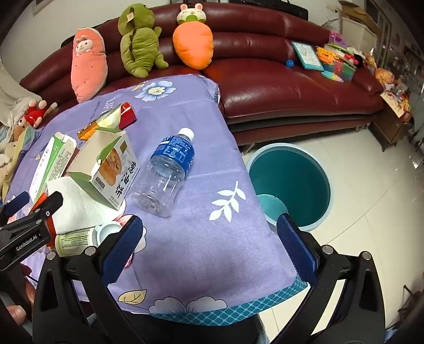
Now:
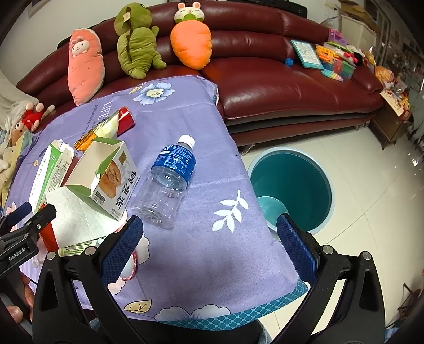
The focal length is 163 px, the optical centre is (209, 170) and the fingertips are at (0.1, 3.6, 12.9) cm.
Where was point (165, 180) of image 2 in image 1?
[164, 169]
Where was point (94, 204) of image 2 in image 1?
[93, 191]
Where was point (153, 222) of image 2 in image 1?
[151, 211]
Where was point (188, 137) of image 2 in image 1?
[187, 130]
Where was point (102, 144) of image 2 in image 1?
[104, 132]
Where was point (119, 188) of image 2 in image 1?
[118, 176]
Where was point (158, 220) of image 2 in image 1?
[156, 208]
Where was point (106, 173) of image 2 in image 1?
[107, 160]
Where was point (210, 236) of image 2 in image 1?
[207, 226]
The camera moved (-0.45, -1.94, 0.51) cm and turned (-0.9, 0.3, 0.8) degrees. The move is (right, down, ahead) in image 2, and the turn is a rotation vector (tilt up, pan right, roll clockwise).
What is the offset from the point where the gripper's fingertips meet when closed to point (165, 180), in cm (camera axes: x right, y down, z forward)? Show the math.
Match in image 1: (164, 169)
Lens distortion: small
Without the rotation = (164, 169) rotated by (0.9, -0.3, -0.8) degrees = (163, 167)
Parallax in y = 167 - 180 = -13 px
Pixels from centre = 167 - 170 = -3 px
Depth = (focal length * move down - pixels from centre * move ahead) / parallax = (163 * (-1.94) - (-3) * 0.51) / (-13) = (-316.22 - (-1.53)) / (-13) = -314.69 / (-13) = 24.2 cm
Right of the camera: about -6.8 cm
Down from the camera: about 1.5 cm
Offset = (right, down, depth) - fingertips = (-6.8, 1.5, 24.2) - (0.1, 3.6, 12.9) = (-6.9, -2.1, 11.3) cm
Between the fingers? no
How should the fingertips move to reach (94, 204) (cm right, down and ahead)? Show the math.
Match in image 1: (93, 191)
Lens distortion: too large to triangulate
Estimated depth: about 18.3 cm
Right of the camera: about -16.1 cm
Down from the camera: about 4.7 cm
Offset = (right, down, depth) - fingertips = (-16.1, 4.7, 18.3) - (0.1, 3.6, 12.9) = (-16.2, 1.1, 5.4) cm
Between the fingers? no
